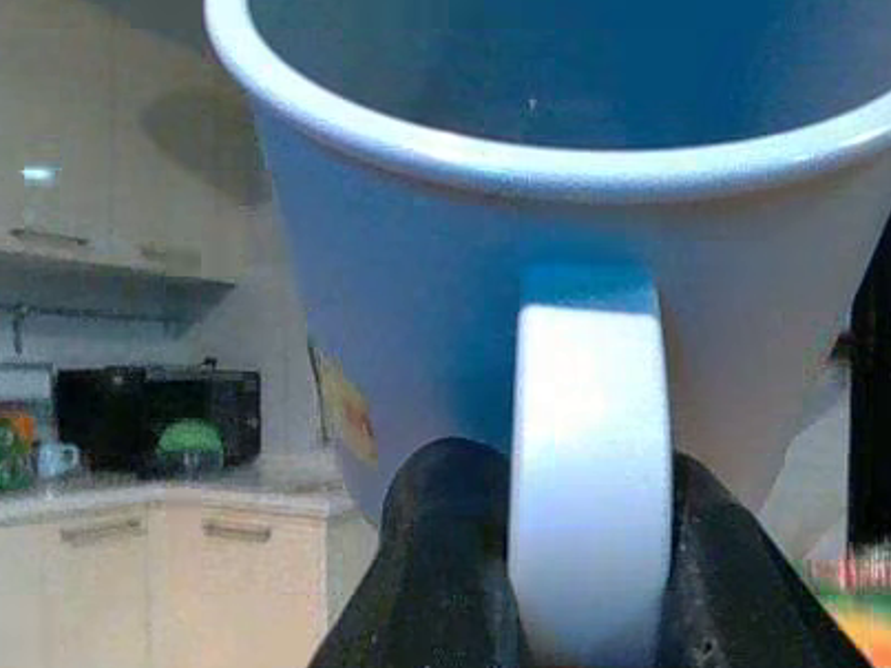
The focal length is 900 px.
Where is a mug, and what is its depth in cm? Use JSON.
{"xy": [480, 36], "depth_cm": 13.2}
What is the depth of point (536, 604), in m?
0.07
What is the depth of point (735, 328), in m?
0.09
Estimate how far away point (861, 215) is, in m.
0.09
